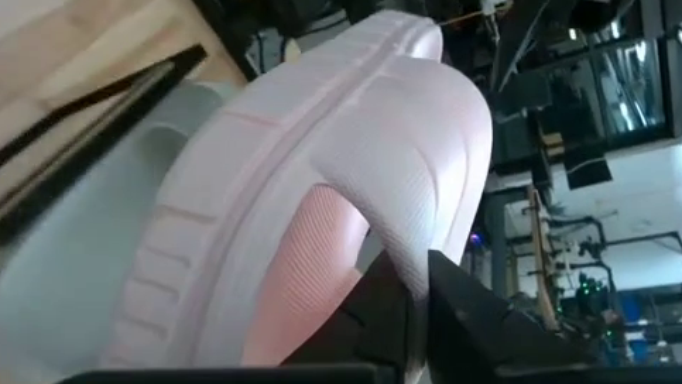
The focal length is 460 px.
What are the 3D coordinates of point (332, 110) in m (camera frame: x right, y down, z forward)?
(-0.002, -0.019, 0.106)

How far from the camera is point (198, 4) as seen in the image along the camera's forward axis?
0.639 meters

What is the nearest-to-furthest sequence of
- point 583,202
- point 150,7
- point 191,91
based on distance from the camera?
point 191,91 → point 150,7 → point 583,202

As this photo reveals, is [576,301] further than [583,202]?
No

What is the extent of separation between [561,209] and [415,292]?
4390 millimetres

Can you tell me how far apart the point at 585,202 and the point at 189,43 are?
14.440ft

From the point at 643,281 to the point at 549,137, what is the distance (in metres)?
1.514

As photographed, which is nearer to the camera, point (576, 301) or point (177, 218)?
point (177, 218)

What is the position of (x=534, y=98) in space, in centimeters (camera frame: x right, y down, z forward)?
(203.5, -98.7, 466.5)

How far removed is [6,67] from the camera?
41.0 centimetres

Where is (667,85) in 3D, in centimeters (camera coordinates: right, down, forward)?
(317.2, -103.8, 418.9)

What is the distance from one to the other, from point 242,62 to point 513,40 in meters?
0.531

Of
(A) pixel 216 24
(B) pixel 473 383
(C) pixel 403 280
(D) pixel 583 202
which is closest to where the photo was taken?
(B) pixel 473 383

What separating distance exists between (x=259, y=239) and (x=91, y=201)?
0.198 m

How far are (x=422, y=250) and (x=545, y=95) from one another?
5.100m

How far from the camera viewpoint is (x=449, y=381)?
0.076 metres

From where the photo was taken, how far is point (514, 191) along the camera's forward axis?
3.997 meters

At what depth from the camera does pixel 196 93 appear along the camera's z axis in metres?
0.316

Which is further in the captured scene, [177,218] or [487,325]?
[177,218]

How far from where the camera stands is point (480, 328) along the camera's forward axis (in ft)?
0.220

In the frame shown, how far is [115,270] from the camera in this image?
0.825 ft

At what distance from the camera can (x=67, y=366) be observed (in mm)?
218

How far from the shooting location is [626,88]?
14.229 ft
